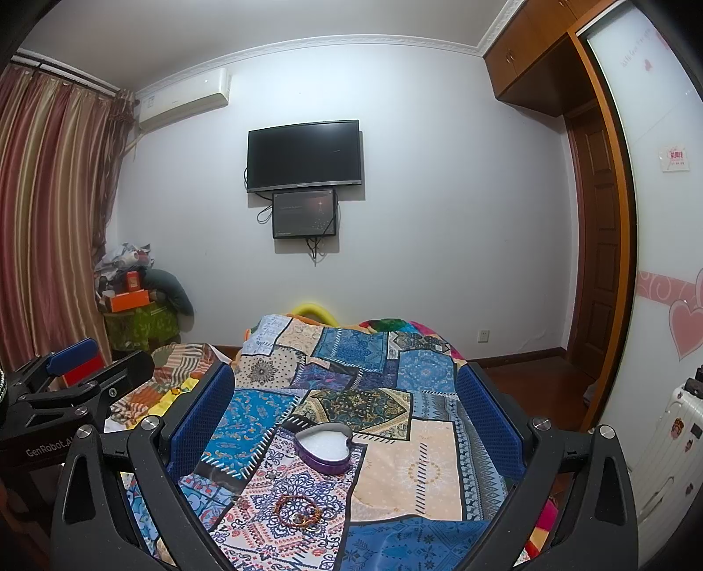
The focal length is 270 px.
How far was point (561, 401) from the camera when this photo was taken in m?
1.193

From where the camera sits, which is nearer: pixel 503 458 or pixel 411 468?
pixel 503 458

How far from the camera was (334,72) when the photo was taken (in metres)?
1.465

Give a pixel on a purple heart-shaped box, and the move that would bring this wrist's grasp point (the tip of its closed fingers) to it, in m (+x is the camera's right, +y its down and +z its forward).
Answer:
[324,446], offset (-0.031, 0.220, 0.265)

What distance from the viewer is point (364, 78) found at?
4.815ft

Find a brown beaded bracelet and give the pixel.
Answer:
(298,511)

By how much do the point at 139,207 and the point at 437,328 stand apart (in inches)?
98.76

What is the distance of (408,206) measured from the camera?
162.6 cm

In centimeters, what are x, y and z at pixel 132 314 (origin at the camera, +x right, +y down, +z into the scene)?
(-133.1, 15.2, 134.1)

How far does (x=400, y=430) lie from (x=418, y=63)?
220.7 cm

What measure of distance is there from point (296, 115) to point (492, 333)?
206.6cm

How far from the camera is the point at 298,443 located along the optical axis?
1.270 ft

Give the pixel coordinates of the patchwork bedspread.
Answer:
(422, 465)

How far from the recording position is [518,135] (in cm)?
146.9

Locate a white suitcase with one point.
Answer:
[672,439]

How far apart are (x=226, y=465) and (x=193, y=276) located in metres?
1.736

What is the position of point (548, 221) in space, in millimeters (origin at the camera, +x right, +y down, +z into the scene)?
(1561, -524, 1573)

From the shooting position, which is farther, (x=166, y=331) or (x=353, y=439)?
(x=166, y=331)

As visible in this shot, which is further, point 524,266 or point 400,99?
point 524,266

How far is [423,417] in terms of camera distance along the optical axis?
0.517 meters

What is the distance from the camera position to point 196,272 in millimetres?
1766

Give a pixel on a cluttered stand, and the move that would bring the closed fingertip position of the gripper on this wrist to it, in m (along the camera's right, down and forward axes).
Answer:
(135, 308), offset (-1.306, 0.074, 1.225)
